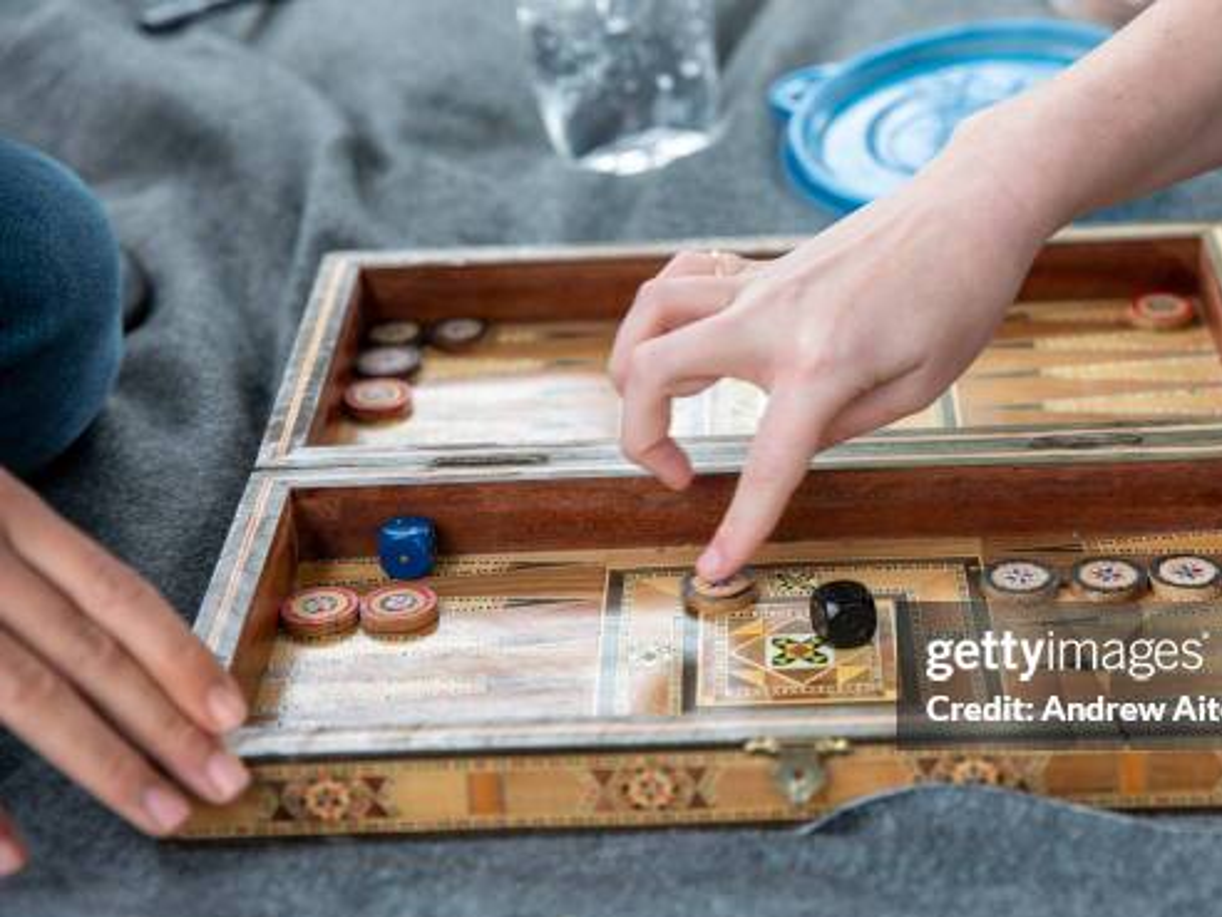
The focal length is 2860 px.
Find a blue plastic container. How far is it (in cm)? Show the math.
Pixel: (910, 100)
Endpoints: (783, 157), (1106, 28)
Size in the image = sqrt((1106 - 783)^2 + (157 - 28)^2) = 348 px
Physical size ≈ 16.1 cm
Depth = focal length * physical size / size in the image = 2860 * 16.1 / 348 = 132.3 cm
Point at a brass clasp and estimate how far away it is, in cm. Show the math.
Pixel: (798, 764)
Endpoints: (746, 751), (848, 751)
Size in the image = 848 - 746 = 102 px
Physical size ≈ 3.1 cm
Depth = focal length * physical size / size in the image = 2860 * 3.1 / 102 = 86.9 cm
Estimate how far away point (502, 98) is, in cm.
139.5
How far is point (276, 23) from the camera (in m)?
1.46
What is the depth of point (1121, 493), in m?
0.99
